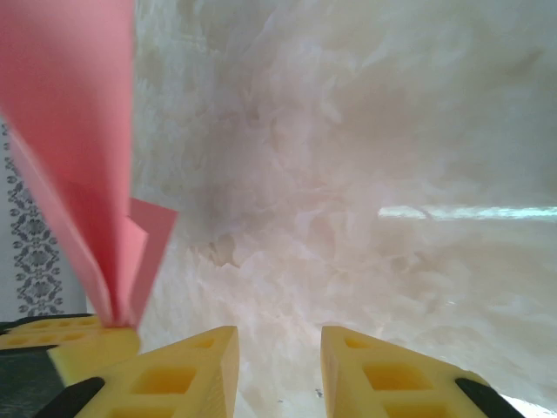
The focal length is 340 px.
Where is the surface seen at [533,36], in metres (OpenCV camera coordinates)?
(0.088, -0.061, 0.118)

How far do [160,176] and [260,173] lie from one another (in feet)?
0.526

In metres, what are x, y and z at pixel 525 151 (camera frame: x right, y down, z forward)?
(0.089, -0.022, 0.122)

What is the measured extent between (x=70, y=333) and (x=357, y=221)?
15.5 cm

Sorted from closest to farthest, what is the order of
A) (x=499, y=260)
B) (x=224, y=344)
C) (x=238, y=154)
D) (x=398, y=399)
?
(x=398, y=399) < (x=224, y=344) < (x=499, y=260) < (x=238, y=154)

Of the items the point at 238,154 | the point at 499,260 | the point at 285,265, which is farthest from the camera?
the point at 238,154

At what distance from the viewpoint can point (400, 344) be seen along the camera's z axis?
16.3 cm

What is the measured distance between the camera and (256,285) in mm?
244

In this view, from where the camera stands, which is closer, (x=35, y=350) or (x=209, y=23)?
(x=35, y=350)

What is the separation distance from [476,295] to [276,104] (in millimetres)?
152

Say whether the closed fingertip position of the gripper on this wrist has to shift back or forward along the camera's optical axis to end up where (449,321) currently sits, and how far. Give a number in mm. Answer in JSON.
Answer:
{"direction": "forward", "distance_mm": 52}

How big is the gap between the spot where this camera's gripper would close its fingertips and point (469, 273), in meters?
0.090

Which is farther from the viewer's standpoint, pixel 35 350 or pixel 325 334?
pixel 35 350

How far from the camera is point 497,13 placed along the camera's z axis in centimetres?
12.5

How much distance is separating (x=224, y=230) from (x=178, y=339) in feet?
0.504

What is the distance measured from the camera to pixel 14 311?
23.44 inches

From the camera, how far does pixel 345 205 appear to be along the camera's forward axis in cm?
18.2

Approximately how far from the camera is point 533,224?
0.121 meters

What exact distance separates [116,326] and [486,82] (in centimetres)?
19.9

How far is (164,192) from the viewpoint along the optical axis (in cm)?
34.5

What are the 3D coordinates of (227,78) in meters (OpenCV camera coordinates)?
(-0.038, -0.099, 0.253)

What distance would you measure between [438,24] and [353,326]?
0.485 ft

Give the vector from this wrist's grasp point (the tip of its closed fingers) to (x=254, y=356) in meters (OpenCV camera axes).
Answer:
(-0.019, 0.071, 0.160)

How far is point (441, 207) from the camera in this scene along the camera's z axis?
145mm

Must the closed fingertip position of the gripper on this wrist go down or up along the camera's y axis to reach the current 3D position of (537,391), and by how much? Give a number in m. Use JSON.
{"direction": "down", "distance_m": 0.030}

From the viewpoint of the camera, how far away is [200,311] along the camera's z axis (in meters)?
0.310

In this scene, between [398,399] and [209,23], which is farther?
[209,23]
